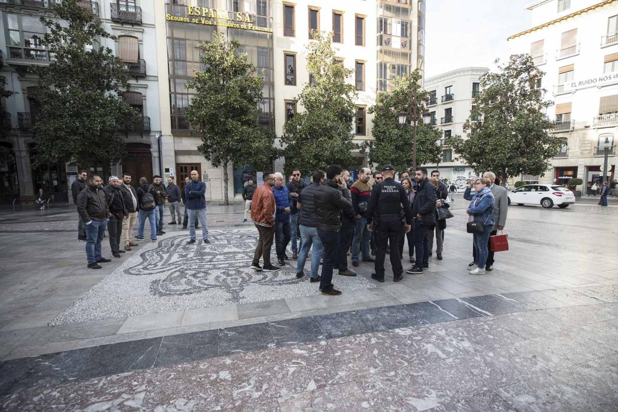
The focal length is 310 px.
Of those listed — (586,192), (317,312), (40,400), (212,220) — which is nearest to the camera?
(40,400)

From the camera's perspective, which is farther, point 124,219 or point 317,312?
point 124,219

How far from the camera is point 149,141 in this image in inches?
872

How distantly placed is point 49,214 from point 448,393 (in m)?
20.0

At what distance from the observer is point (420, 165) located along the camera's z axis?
79.9 feet

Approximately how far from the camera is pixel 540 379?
108 inches

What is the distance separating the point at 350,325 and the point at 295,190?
13.3ft

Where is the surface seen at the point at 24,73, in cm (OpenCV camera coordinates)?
(-1857, -868, 1995)

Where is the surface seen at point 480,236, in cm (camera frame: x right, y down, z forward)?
(313, 56, 558)

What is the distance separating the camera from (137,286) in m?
5.18

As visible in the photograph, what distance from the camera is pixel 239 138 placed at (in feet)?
62.4

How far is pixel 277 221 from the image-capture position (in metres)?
6.44

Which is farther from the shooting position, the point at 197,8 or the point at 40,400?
the point at 197,8

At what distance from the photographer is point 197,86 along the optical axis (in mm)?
19328

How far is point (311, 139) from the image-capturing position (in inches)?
838

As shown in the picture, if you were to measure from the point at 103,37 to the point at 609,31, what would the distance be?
4080cm

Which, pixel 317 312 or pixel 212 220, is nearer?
pixel 317 312

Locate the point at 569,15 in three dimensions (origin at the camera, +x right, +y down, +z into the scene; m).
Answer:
(24.69, -18.02, 28.95)

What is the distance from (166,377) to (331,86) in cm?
2116

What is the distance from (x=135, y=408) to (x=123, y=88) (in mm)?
23579

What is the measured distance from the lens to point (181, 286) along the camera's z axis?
5.16m

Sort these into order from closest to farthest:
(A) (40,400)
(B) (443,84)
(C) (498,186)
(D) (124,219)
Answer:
(A) (40,400) < (C) (498,186) < (D) (124,219) < (B) (443,84)

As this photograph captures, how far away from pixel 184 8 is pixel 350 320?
25344 mm
